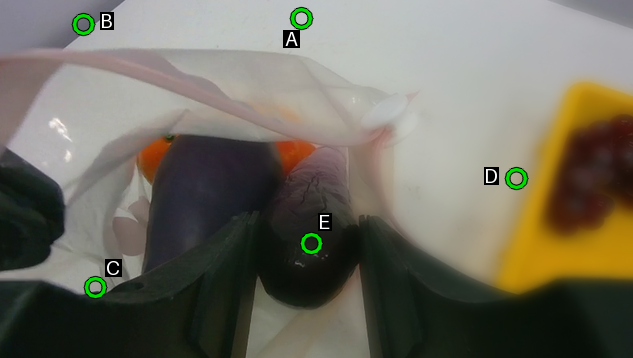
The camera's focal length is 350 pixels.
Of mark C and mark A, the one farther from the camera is mark A.
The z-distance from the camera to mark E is 12.3 centimetres.
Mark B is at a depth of 53.2 centimetres.
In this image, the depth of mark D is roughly 36.4 centimetres.
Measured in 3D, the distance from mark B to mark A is 33.8 centimetres.
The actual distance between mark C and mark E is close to 32.0 centimetres.
